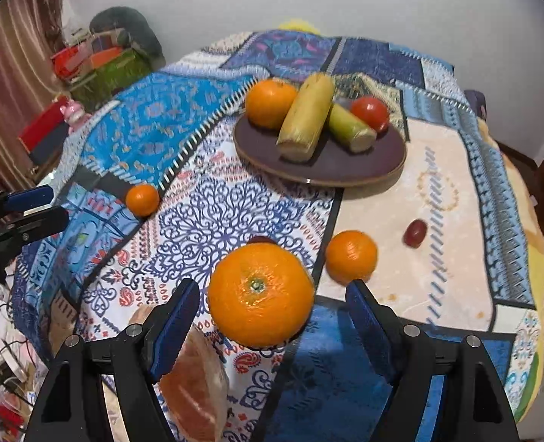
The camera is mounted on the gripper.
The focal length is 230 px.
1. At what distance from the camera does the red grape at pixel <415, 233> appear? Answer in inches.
Close to 6.7 in.
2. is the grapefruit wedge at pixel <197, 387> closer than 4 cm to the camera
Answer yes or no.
No.
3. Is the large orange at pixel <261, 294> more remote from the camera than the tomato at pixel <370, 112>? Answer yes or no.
No.
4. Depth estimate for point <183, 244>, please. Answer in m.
The camera is 0.183 m from point <183, 244>.
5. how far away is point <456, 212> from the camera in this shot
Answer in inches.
Somewhere near 7.4 in.
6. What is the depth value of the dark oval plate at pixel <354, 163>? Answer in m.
That's 0.222 m.
